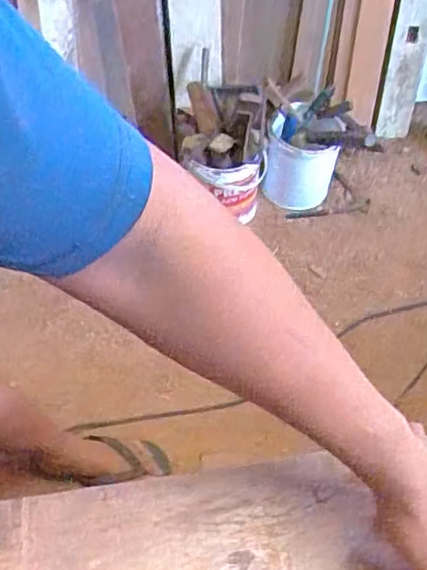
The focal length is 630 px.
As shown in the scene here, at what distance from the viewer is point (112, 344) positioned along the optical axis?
1319mm

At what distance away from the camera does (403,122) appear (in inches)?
68.40

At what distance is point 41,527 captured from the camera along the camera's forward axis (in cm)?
47.8

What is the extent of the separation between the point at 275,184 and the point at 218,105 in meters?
0.234

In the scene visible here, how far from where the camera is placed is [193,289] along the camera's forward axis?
315 mm

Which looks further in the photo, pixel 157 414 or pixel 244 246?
pixel 157 414

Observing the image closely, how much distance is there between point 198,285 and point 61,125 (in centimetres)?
10.4

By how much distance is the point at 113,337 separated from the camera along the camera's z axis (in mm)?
1316

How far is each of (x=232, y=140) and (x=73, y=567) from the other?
105.6 cm

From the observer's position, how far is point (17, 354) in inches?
52.11

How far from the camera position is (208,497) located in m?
0.498

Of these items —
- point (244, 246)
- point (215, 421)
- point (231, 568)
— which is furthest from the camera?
point (215, 421)

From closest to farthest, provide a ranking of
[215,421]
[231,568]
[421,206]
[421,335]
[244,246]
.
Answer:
1. [244,246]
2. [231,568]
3. [215,421]
4. [421,335]
5. [421,206]

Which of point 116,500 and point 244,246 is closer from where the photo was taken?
point 244,246

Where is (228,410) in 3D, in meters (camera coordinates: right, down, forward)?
(0.030, 0.254, 1.258)

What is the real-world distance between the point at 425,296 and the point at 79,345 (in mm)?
800

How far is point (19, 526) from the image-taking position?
0.476 metres

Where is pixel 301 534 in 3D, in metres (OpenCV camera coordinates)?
(0.070, 0.200, 0.493)

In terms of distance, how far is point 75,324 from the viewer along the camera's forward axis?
4.346 ft

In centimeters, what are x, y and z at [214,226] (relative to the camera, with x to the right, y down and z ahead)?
(0.0, -2.9, 31.0)

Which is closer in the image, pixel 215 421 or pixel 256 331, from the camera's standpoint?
pixel 256 331

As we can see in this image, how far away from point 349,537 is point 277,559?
61 mm

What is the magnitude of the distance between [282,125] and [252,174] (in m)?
0.172
